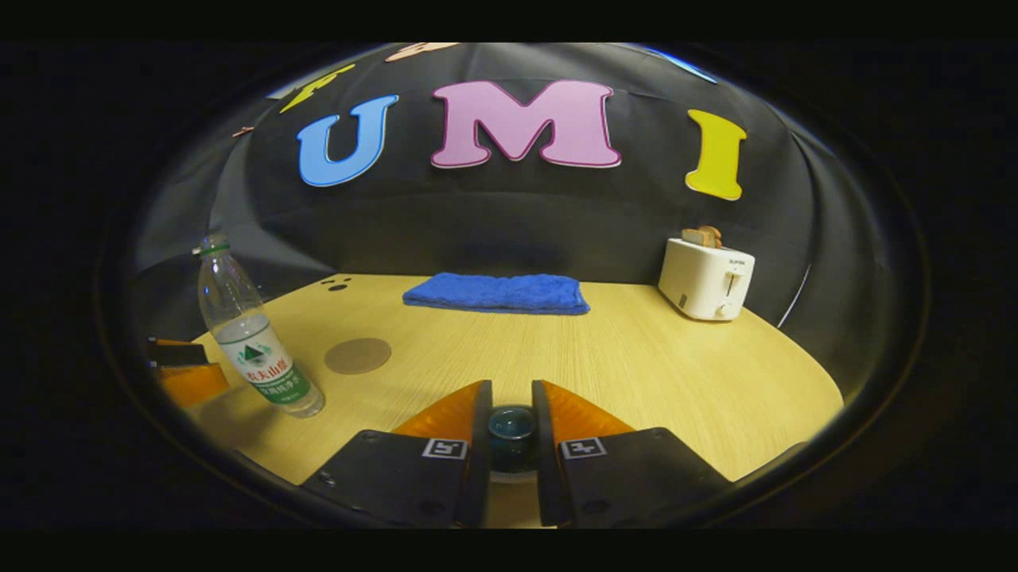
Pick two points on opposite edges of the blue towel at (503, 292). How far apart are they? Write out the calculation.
True size ~ 32.7 cm
Edge pixels: (408, 290), (581, 295)
Size in pixels = sqrt((581 - 408)**2 + (295 - 290)**2) = 173 px
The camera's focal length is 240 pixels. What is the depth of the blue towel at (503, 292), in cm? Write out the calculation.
Distance from the camera = focal length * true size / size in pixels = 240 * 32.7 / 173 = 45.4 cm
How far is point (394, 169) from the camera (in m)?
0.398
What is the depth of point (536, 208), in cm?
44.1
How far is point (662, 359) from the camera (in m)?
0.266
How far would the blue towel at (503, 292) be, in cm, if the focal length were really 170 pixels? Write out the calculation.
Distance from the camera = focal length * true size / size in pixels = 170 * 32.7 / 173 = 32.1 cm
